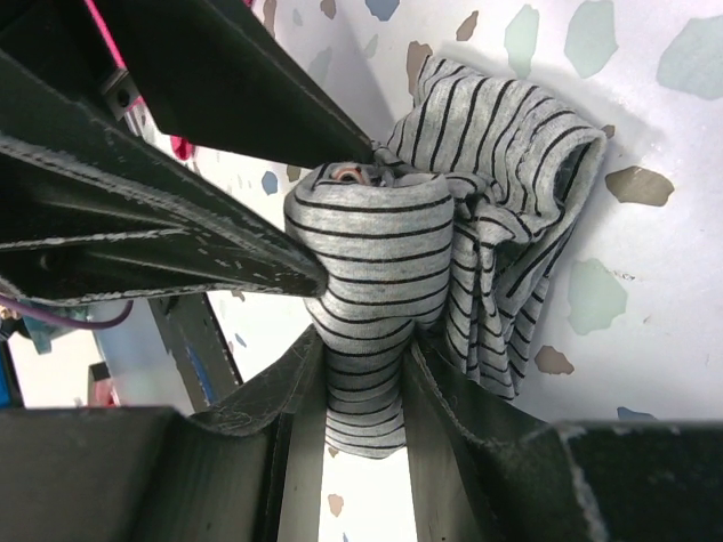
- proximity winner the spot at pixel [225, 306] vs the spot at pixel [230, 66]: the spot at pixel [230, 66]
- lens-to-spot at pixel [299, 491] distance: 7.7 centimeters
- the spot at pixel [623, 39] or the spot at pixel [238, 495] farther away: the spot at pixel [623, 39]
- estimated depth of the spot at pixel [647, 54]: 9.1 centimeters
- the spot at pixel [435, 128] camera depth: 12.1 centimeters
